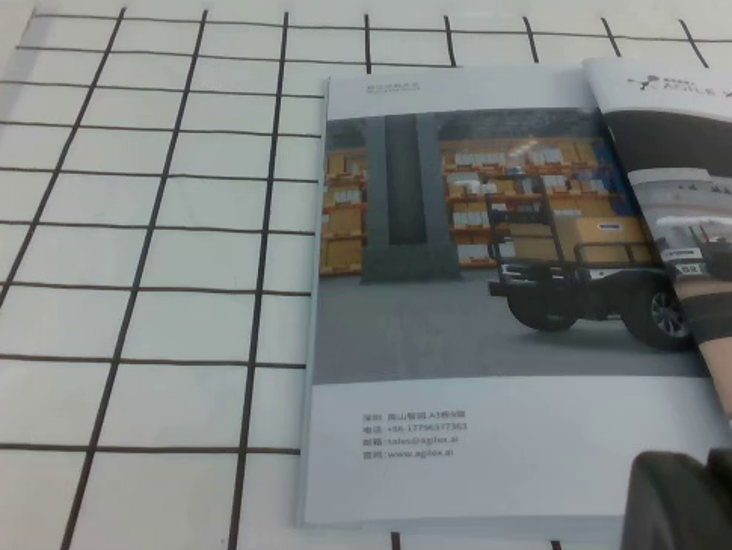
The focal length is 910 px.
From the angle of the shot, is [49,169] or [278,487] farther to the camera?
[49,169]

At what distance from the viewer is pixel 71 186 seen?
1.299ft

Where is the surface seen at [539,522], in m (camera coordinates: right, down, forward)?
(0.052, 0.074, 0.273)

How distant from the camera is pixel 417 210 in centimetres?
38.6

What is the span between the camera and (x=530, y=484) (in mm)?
281

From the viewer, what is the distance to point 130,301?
1.118 feet

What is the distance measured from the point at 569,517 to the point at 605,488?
0.052 ft

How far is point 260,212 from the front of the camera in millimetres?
389

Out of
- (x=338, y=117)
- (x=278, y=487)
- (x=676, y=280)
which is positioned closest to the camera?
(x=278, y=487)

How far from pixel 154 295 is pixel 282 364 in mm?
62

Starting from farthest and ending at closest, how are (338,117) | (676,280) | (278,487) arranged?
(338,117) > (676,280) > (278,487)

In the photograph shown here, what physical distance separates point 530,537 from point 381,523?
0.144ft

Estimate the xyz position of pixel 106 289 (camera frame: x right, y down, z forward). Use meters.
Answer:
(-0.099, 0.005, 0.345)

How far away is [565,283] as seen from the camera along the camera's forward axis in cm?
35.2

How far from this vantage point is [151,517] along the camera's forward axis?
26.8 cm

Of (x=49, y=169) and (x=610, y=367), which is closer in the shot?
(x=610, y=367)

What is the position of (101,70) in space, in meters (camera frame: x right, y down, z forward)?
(-0.138, -0.107, 0.477)

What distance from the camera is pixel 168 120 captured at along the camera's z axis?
0.442 meters

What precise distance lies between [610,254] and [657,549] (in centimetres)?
27.8

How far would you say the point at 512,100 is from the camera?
463 millimetres

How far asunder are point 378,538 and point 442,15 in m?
0.370

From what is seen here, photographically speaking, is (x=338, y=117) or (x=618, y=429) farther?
(x=338, y=117)

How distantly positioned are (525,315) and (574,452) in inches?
2.49
